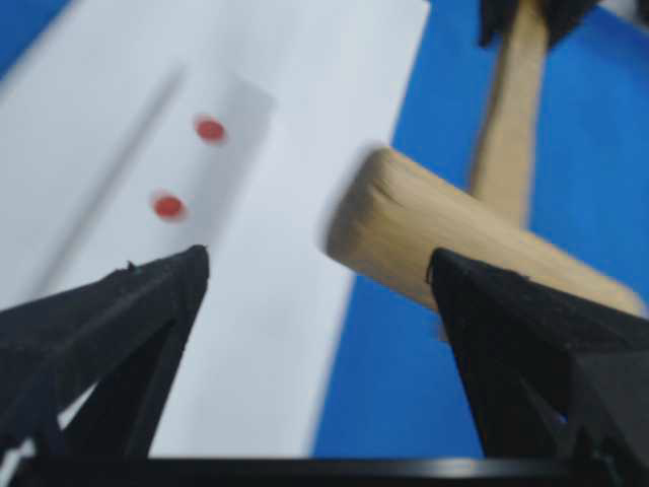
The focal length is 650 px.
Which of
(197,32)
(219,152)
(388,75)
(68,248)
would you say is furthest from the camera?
(388,75)

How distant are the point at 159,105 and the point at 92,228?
0.108 meters

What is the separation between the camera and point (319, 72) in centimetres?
46.3

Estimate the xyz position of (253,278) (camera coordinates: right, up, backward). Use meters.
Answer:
(-0.034, -0.022, -0.361)

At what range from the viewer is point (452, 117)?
1.644 ft

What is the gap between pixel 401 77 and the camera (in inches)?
19.45

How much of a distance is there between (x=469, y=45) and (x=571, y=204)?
6.45 inches

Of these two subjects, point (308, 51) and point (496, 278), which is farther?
point (308, 51)

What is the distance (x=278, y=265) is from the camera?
1.216ft

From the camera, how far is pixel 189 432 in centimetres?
30.7

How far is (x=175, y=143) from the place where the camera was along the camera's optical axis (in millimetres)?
366

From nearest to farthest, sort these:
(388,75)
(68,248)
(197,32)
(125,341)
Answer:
(125,341) < (68,248) < (197,32) < (388,75)

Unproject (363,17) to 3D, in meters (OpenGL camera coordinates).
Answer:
(0.039, 0.176, -0.512)

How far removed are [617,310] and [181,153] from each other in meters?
0.291

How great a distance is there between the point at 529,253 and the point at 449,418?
0.663 ft

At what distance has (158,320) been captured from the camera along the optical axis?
13.2 cm

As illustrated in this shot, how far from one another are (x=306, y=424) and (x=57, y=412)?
249 millimetres

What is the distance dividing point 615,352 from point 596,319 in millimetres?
14

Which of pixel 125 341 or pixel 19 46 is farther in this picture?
pixel 19 46

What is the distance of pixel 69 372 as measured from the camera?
95 mm

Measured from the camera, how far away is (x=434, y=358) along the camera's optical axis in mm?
384

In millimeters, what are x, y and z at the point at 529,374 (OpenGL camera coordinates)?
(35, -22, -106)

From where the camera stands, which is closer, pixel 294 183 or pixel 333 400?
pixel 333 400
